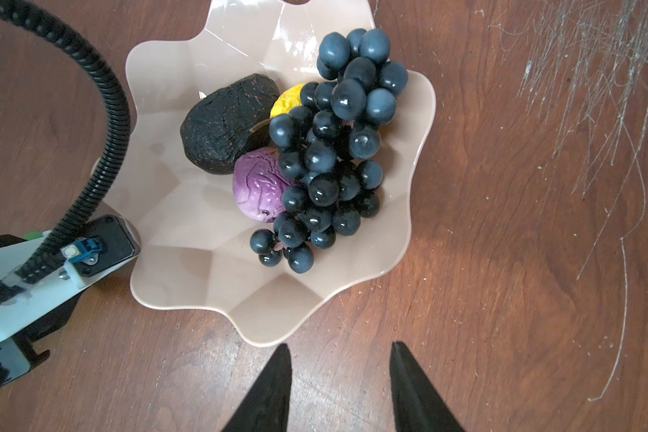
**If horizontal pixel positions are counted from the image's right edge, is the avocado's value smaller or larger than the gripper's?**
larger

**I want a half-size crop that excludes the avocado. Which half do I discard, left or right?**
left

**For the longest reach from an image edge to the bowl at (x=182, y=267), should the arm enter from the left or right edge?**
right

